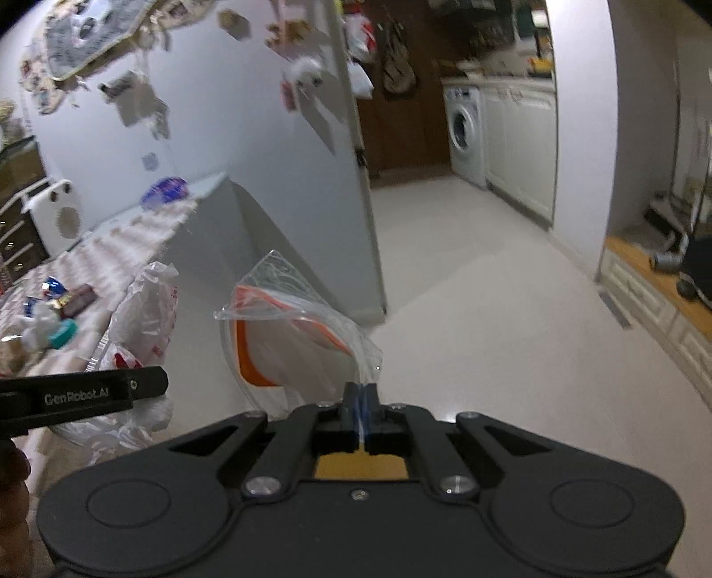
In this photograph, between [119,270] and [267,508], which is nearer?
[267,508]

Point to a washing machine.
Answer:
(465,134)

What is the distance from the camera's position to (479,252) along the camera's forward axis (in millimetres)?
1668

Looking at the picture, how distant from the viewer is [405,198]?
2.422 metres

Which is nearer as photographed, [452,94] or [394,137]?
[452,94]

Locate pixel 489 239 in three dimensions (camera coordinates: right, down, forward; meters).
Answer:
(0.712, -0.388, 1.754)

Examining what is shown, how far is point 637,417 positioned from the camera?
30.46 inches

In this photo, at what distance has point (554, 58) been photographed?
3.392ft

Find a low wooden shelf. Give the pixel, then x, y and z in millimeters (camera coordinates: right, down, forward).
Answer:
(645, 276), at (1133, -128, 962)

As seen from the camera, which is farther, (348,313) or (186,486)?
(348,313)

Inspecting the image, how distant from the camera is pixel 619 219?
1.129 meters

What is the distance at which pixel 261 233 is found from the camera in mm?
1088

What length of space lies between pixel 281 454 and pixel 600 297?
5.278ft

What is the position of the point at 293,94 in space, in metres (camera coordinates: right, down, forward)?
(-0.207, -0.637, 0.820)

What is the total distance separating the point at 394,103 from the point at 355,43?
719 millimetres

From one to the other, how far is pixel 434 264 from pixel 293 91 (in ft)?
3.576

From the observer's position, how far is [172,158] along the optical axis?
2.865ft

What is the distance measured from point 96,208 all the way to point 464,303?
1556 mm

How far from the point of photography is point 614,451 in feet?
2.382
